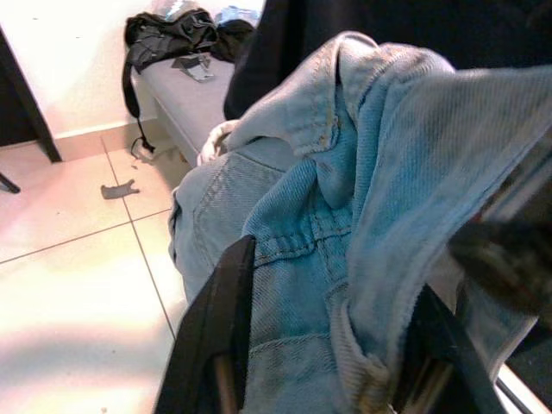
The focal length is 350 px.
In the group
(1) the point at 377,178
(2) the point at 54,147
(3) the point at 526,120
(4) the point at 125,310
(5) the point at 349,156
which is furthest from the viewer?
(2) the point at 54,147

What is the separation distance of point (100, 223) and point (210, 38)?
65.8 cm

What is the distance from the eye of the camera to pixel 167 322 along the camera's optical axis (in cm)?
83.1

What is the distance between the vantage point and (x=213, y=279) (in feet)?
0.285

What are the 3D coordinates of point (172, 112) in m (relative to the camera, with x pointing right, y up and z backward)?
(-0.266, 0.229, -0.893)

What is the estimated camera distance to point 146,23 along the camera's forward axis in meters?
1.047

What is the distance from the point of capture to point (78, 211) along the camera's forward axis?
40.60 inches

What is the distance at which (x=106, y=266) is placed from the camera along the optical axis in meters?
0.917

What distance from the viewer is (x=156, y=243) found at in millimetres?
980

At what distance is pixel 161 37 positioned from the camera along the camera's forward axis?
1.048m

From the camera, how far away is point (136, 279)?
898mm

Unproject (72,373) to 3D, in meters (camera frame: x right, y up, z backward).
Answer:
(-0.438, -0.369, -0.744)

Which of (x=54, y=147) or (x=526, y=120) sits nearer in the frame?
(x=526, y=120)

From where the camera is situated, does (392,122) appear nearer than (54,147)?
Yes

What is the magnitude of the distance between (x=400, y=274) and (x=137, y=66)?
3.745 feet

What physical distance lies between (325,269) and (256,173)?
0.061 metres

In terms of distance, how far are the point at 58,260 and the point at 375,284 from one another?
1.041 metres

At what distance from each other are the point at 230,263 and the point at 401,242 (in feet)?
0.140

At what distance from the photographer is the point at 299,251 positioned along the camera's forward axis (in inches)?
4.79

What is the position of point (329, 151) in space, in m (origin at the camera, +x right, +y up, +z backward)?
(0.018, 0.018, -0.121)

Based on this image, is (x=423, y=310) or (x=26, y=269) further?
(x=26, y=269)

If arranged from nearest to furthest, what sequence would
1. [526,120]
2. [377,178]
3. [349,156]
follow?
[526,120] < [377,178] < [349,156]

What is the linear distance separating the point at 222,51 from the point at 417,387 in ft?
3.728
